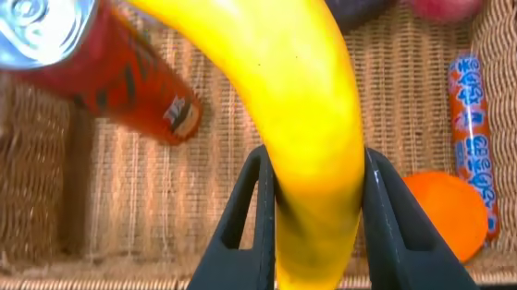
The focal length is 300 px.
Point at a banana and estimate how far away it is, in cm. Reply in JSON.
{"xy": [272, 41], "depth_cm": 8.5}
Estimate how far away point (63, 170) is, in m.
0.259
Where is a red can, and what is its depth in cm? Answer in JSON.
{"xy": [80, 54], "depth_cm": 12.8}
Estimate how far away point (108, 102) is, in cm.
16.2
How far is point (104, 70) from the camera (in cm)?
14.5
